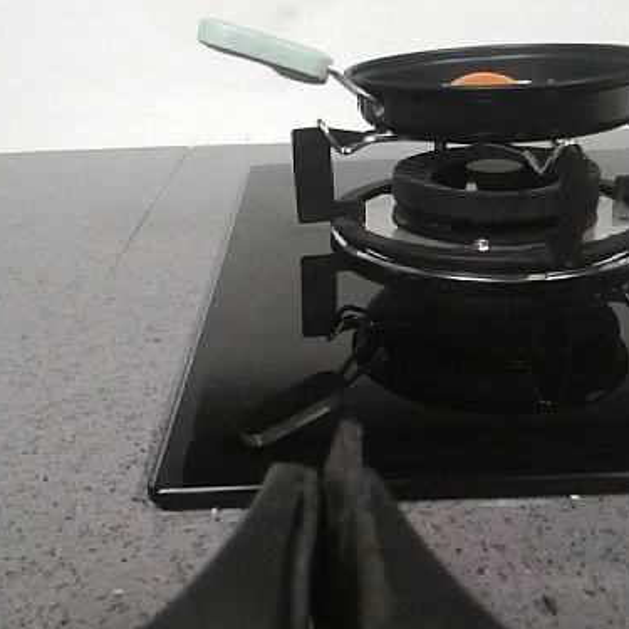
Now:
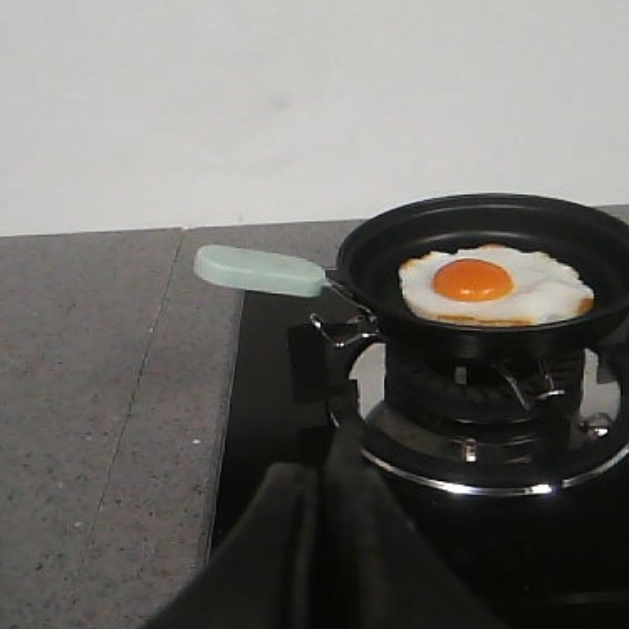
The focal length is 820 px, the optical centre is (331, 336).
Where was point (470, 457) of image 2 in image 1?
[481, 247]
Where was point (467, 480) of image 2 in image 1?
[478, 266]
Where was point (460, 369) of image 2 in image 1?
[470, 164]
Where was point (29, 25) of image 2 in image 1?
out of view
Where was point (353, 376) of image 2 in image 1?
[358, 210]
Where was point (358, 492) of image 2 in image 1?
on the gripper
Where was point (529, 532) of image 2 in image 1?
[545, 304]
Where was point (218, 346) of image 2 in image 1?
[220, 210]
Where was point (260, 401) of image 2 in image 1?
[262, 237]
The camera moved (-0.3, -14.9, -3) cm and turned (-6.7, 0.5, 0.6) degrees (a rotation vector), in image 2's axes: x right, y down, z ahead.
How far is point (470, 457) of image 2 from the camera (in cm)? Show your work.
In image 1: (481, 247)
Lens distortion: small
Corrected for the turn = (481, 247) rotated by (6.7, -0.5, -0.6) degrees = (475, 147)
Parallax in y = 147 - 457 = -310 px
Pixels from centre = 147 - 336 = -189 px
Depth = (focal length · move down - pixels from centre · move ahead) / parallax = (820 · (-14.9) - (-189) · (-3)) / (-310) = (-12218 - 567) / (-310) = -12785 / (-310) = 41.2 cm
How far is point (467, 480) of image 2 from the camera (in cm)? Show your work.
In image 1: (478, 266)
Lens distortion: small
Corrected for the turn = (478, 266) rotated by (6.7, -0.5, -0.6) degrees = (472, 167)
Parallax in y = 167 - 480 = -313 px
Pixels from centre = 167 - 336 = -169 px
Depth = (focal length · move down - pixels from centre · move ahead) / parallax = (820 · (-14.9) - (-169) · (-3)) / (-313) = (-12218 - 507) / (-313) = -12725 / (-313) = 40.7 cm
